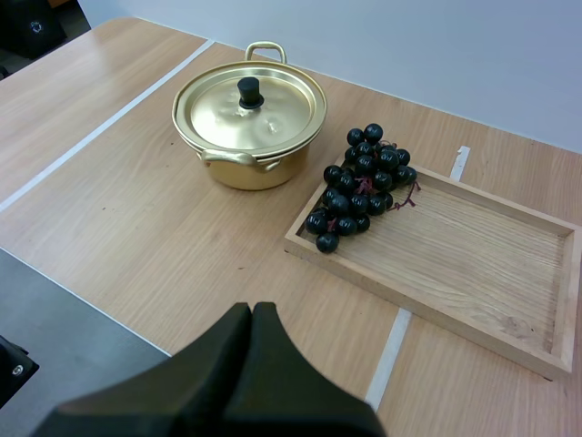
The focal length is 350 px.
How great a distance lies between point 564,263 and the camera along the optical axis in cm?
34.2

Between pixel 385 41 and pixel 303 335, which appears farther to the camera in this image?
pixel 385 41

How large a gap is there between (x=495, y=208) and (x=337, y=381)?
251 millimetres

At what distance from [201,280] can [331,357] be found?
0.143 m

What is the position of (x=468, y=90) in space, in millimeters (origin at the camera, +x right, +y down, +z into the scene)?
(229, -174, 462)

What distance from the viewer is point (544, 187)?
417 millimetres

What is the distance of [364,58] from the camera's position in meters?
0.500

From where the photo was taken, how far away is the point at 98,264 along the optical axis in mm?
356

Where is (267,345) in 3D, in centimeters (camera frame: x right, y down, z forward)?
(-0.7, 3.0, 8.4)

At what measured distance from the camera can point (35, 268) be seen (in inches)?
13.93

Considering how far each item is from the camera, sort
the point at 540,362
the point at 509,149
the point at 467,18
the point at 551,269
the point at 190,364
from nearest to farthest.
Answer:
the point at 190,364 → the point at 540,362 → the point at 551,269 → the point at 467,18 → the point at 509,149

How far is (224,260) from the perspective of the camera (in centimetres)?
35.9

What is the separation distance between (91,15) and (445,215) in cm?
78.1

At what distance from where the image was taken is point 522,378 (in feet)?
0.962

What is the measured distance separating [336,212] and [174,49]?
0.453 meters

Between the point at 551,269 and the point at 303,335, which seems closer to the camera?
the point at 303,335

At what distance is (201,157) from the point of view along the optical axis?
1.078 feet

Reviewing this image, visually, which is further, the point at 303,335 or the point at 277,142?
the point at 277,142

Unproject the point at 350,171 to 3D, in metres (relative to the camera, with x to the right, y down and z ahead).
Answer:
(0.060, -0.055, 0.384)

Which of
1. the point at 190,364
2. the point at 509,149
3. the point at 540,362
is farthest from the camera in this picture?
the point at 509,149

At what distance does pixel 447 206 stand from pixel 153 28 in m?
0.596

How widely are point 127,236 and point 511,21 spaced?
0.481 meters

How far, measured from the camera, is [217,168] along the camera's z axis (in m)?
0.374
